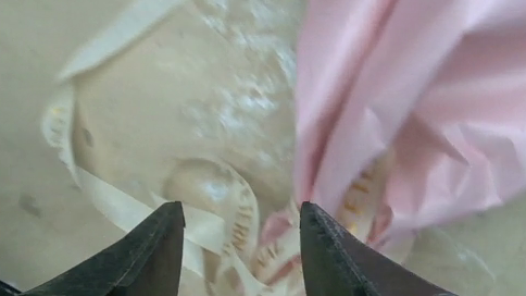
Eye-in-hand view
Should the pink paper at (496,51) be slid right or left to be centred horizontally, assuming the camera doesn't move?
left

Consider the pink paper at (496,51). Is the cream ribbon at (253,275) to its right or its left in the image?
left

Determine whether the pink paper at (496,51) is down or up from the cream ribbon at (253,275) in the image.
up

